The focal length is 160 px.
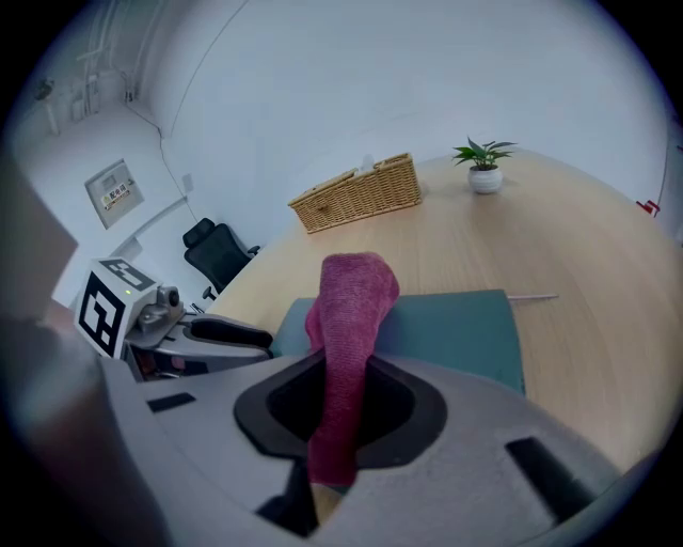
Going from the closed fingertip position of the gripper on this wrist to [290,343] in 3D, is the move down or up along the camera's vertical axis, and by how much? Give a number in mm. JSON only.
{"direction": "down", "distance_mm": 26}

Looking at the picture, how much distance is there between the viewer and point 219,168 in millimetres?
1027

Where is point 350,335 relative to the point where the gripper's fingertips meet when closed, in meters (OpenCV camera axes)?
(0.012, -0.014, -0.017)

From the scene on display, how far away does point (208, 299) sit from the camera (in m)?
1.442

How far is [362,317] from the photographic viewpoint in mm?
95

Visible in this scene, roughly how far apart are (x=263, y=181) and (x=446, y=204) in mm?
1195

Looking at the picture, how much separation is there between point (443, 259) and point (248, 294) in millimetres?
372

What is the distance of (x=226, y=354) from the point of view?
4.46 inches

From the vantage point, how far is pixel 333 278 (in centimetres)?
10.6

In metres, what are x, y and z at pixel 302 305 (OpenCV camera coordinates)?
(-0.051, 0.046, 0.196)

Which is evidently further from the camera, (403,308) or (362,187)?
(362,187)

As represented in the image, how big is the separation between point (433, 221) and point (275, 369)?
0.268 meters

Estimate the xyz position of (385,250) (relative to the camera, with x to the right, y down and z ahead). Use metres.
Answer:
(0.062, -0.027, 0.228)

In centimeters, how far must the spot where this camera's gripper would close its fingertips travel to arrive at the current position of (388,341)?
4.5

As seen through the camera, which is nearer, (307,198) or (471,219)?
(471,219)

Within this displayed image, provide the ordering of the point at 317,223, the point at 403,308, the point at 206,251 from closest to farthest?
the point at 403,308 < the point at 317,223 < the point at 206,251

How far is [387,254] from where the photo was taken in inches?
8.56

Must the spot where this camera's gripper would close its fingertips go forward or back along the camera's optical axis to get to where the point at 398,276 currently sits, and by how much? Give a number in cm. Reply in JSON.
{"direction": "forward", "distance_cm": 7.3}

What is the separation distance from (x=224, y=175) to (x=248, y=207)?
354mm

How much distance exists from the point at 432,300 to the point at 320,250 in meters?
0.243

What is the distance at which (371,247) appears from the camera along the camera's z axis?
0.817 feet

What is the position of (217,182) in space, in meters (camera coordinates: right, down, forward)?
(-1.143, -0.788, 1.137)

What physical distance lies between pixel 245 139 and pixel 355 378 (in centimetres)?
136.3

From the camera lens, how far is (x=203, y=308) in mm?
1394

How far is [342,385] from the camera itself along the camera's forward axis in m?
0.083

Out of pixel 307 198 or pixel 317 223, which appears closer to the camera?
pixel 307 198

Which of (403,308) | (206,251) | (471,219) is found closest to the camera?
(403,308)
